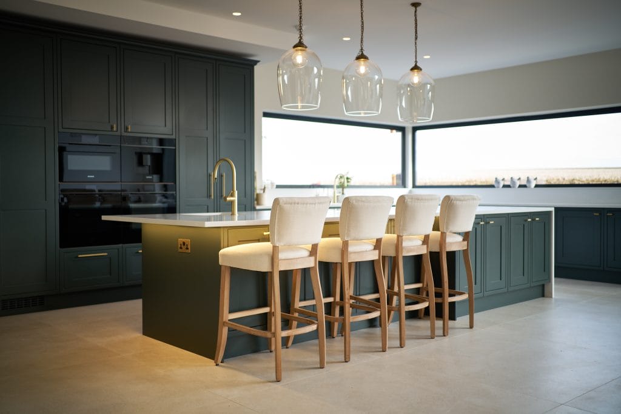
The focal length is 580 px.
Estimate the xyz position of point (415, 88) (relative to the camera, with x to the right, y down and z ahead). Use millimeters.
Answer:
(733, -828, 4035)

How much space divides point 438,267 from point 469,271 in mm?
334

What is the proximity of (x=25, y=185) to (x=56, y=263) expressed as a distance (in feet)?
2.33

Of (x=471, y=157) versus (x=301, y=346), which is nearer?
(x=301, y=346)

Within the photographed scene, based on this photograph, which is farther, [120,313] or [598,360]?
[120,313]

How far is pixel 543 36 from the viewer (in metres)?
6.09

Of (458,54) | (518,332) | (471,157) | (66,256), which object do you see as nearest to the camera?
(518,332)

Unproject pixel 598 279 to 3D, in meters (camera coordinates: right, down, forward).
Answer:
(3.25, 0.82, 6.52)

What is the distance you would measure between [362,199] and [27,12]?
318 cm

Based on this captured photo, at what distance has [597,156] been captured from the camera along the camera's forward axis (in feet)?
23.2

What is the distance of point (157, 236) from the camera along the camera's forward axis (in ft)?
12.7

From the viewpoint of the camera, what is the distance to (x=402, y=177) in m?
9.29

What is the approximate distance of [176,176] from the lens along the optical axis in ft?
18.8

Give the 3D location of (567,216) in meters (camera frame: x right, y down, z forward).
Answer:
(2.97, 0.11, 6.69)

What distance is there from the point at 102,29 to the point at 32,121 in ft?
3.41

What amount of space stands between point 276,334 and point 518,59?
5.58 metres

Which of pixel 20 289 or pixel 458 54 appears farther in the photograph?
pixel 458 54

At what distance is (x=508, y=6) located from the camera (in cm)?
510

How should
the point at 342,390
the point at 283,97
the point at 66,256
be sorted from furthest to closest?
the point at 66,256 > the point at 283,97 > the point at 342,390

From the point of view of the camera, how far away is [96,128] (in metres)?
5.13

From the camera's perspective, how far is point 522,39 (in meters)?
6.22

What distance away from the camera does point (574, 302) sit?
518cm

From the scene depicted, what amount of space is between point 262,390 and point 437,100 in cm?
652
